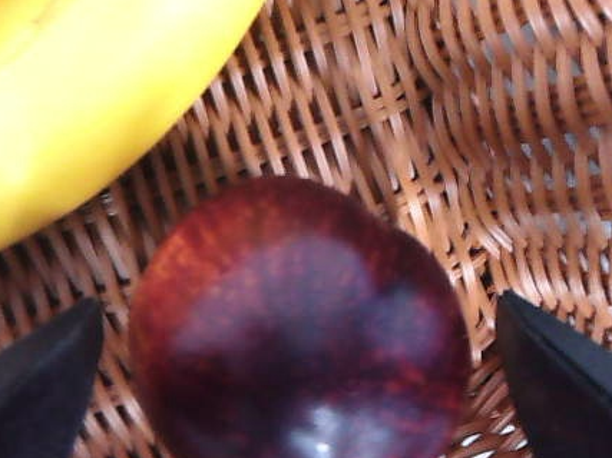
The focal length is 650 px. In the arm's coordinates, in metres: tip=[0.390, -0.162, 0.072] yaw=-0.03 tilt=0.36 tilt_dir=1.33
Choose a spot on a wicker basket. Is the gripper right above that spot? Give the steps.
Wicker basket: at (477, 52)
Where the gripper would land: (306, 312)
Offset right in the picture: about 0.037 m
Offset up in the picture: about 0.052 m
Picture right, in the arm's axes = (cos(yaw), sin(yaw)) = (cos(-0.03), sin(-0.03)) = (1.000, -0.030)
Picture up, in the arm's axes = (-sin(yaw), cos(yaw)) = (0.030, 1.000)
Move = offset right * picture right + offset up * picture up = 0.037 * (1.000, -0.030) + 0.052 * (0.030, 1.000) = (0.039, 0.051) m
Target = tip + move = (0.390, -0.162) + (0.039, 0.051) = (0.429, -0.111) m
Length of the move = sqrt(0.039^2 + 0.051^2) = 0.064 m
Lined up (within 0.02 m)? 0.064 >= 0.02, so no
